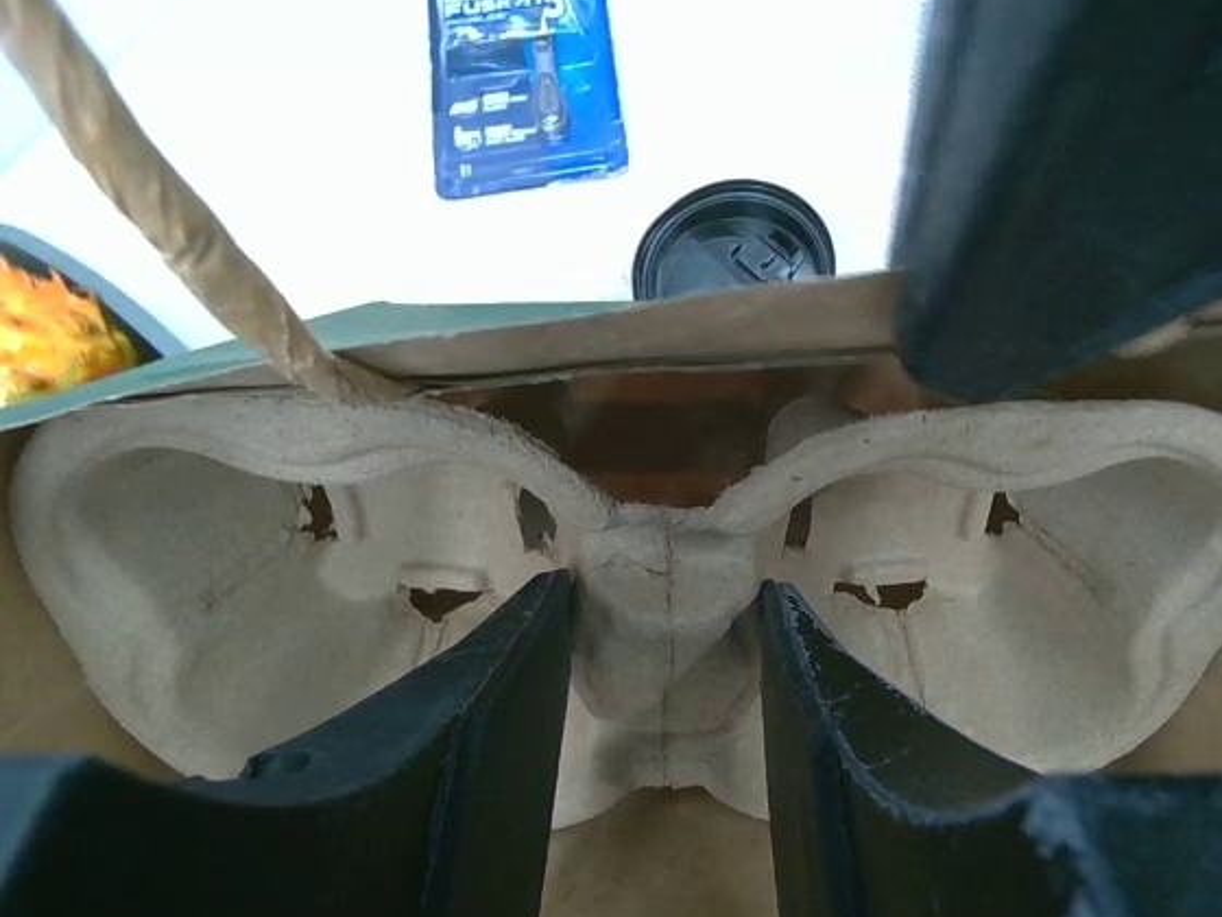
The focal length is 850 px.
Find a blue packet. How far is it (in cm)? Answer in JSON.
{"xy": [526, 99], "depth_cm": 46.1}
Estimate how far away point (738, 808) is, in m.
0.167
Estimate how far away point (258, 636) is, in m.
0.168
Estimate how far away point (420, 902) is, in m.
0.067
